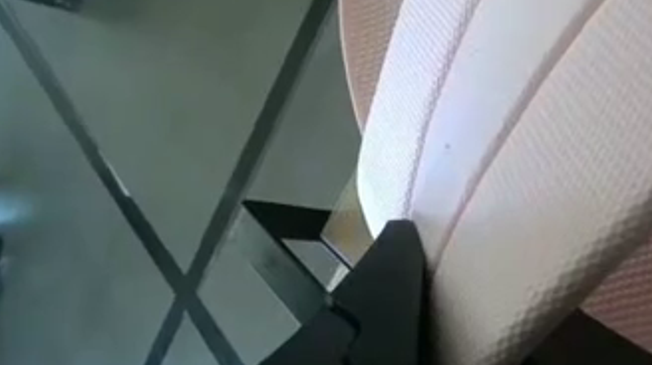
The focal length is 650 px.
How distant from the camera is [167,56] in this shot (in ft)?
7.144

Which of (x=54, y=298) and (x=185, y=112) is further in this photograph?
(x=54, y=298)

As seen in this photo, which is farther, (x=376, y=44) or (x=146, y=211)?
(x=146, y=211)

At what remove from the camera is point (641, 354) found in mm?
63

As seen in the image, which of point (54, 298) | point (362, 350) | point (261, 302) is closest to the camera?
point (362, 350)

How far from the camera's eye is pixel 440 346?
0.083 metres

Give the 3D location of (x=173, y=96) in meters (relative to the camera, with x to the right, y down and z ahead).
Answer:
(-0.492, -0.285, 2.120)

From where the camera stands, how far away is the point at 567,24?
0.085m

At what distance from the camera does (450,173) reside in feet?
0.315

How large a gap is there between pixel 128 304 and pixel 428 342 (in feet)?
7.160

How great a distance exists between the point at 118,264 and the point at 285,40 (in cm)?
97.8

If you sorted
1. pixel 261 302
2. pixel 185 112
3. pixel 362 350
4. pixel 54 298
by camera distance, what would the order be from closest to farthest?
pixel 362 350
pixel 261 302
pixel 185 112
pixel 54 298

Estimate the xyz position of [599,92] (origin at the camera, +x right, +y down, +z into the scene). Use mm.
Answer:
(34, -11, 78)

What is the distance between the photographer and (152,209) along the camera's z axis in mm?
2124

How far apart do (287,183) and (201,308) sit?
0.466 meters

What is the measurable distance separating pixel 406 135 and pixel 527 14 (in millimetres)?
32

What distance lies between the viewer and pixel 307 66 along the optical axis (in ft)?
5.567

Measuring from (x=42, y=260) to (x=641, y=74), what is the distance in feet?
9.132

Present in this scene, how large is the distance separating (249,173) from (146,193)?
515mm

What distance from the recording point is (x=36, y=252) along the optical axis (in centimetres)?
263.3

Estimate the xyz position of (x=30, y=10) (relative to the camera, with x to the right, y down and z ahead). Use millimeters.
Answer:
(-1352, -793, 2987)

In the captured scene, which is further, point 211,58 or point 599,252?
point 211,58

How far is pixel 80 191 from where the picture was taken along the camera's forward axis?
2.455 m
